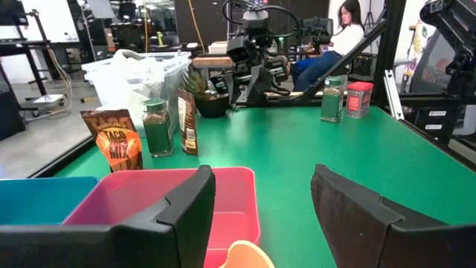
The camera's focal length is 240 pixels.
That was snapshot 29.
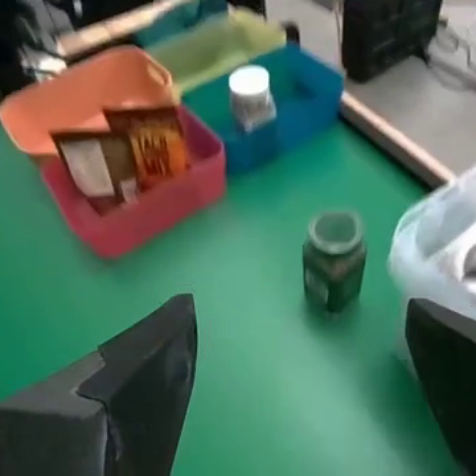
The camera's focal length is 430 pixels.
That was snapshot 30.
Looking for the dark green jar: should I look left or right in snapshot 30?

right

